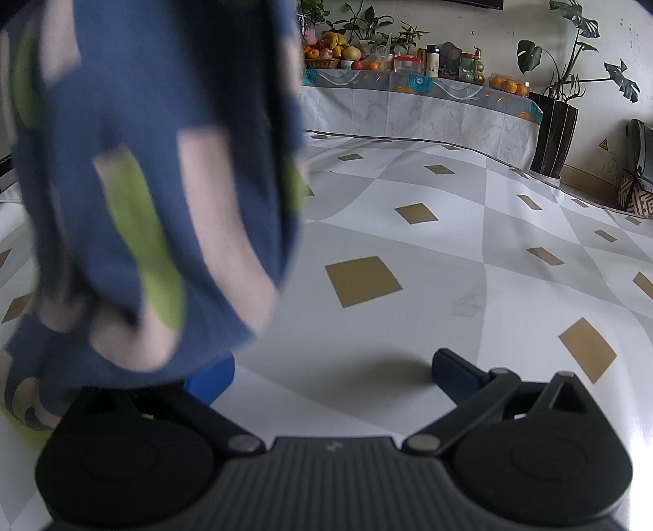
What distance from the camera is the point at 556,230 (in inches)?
14.62

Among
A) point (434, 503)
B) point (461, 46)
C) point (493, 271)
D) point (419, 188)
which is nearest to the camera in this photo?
point (434, 503)

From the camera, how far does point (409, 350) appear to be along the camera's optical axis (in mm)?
159

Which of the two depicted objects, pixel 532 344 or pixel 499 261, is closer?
pixel 532 344

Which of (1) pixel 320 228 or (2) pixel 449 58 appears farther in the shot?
(2) pixel 449 58

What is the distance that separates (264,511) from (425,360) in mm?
133

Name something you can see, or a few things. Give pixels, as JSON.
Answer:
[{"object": "garment", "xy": [155, 204]}]

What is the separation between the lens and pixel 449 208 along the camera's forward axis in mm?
372

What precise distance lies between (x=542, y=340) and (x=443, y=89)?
4.612 ft

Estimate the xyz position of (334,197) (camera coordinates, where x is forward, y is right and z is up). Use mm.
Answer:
(394, 1, 111)

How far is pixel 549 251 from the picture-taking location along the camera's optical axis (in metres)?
0.315

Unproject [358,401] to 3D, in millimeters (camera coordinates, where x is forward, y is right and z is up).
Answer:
(136, 12, -57)

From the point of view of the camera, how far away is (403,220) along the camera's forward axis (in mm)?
340

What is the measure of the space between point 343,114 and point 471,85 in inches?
26.22

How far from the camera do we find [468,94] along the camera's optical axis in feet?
3.637

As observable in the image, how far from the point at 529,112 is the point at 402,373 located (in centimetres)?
147.3

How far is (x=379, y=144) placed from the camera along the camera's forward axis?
25.11 inches

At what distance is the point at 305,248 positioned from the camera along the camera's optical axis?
0.781ft
